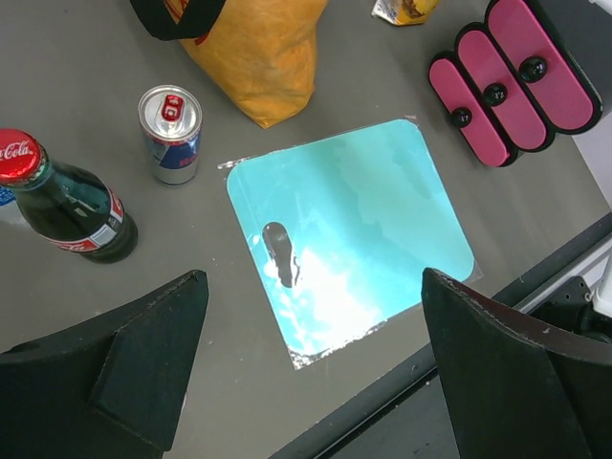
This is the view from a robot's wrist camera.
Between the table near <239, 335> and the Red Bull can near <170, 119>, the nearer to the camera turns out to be the Red Bull can.
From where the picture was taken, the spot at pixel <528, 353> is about seven centimetres away.
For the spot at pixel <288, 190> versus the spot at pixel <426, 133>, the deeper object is the spot at pixel <426, 133>.
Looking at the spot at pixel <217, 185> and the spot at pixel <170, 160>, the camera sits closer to the spot at pixel <170, 160>.
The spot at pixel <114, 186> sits forty-one centimetres from the camera.
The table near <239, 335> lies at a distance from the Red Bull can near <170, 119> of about twenty-four centimetres.
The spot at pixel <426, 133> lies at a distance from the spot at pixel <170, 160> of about thirty-eight centimetres.
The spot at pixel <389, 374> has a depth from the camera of forty-eight centimetres.
